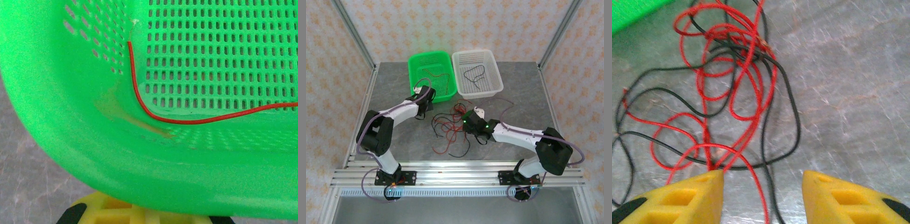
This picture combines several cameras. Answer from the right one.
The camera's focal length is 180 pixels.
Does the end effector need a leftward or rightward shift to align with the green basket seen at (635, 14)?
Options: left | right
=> left
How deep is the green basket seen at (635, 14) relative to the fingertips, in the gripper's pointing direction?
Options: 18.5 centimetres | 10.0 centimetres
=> 18.5 centimetres
